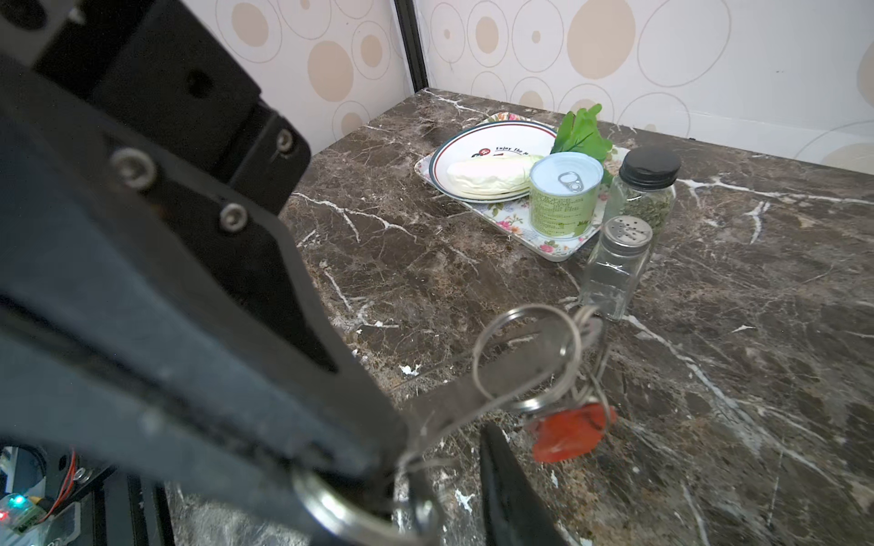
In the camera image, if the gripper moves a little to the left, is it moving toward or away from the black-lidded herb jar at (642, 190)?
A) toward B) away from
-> B
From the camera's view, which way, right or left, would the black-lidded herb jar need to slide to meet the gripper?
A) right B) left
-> B
